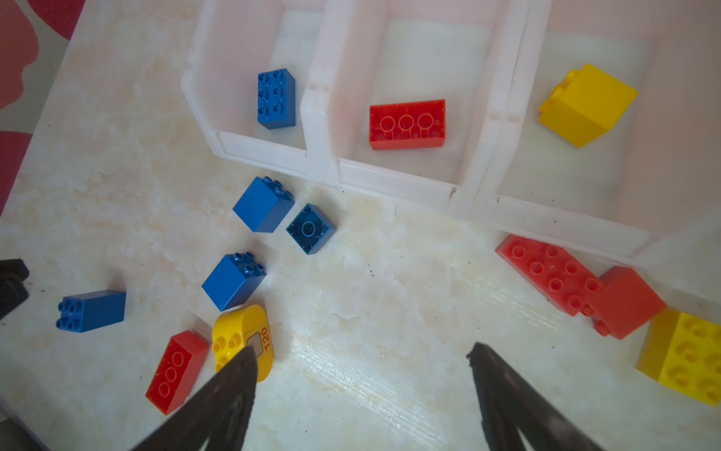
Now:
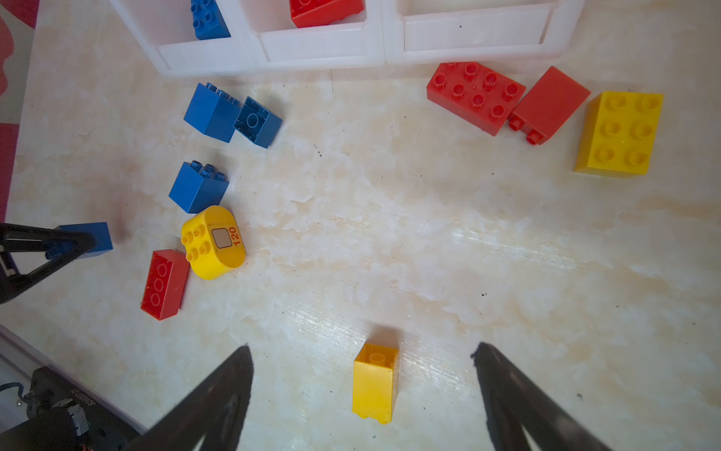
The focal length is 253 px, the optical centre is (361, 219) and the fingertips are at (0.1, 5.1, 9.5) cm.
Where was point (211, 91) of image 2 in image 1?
[269, 189]
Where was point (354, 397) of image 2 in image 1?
out of view
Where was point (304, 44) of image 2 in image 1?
[384, 181]
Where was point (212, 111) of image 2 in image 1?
[268, 210]
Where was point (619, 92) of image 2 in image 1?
[697, 318]
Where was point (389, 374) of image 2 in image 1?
out of view
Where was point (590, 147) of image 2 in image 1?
[663, 362]
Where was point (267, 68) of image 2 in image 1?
[335, 185]
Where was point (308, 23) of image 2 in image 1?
[384, 146]
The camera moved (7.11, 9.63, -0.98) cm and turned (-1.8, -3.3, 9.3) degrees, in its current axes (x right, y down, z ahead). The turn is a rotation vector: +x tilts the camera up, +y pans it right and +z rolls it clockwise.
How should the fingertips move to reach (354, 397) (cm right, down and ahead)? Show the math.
Same point in image 1: out of view, so can't triangulate
Depth by eye ≈ 20.0 cm
Right of the camera ≈ -0.5 cm
Down from the camera ≈ 13.2 cm
Offset = (right, down, depth) − fingertips = (-0.5, 13.2, 20.0) − (0.1, 5.1, 9.5) = (-0.6, 8.1, 10.5) cm
Between the fingers? no
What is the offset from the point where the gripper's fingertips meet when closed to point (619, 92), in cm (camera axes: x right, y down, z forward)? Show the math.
Same point in image 1: (697, 318)
Lens distortion: small, but non-square pixels can throw off triangulation
Depth by eye ≈ 16.7 cm
Right of the camera ≈ 17.1 cm
Down from the camera ≈ -7.9 cm
Offset = (right, down, depth) − fingertips = (17.1, -7.9, 16.7) − (0.1, 5.1, 9.5) = (17.0, -13.0, 7.2) cm
Between the fingers? no
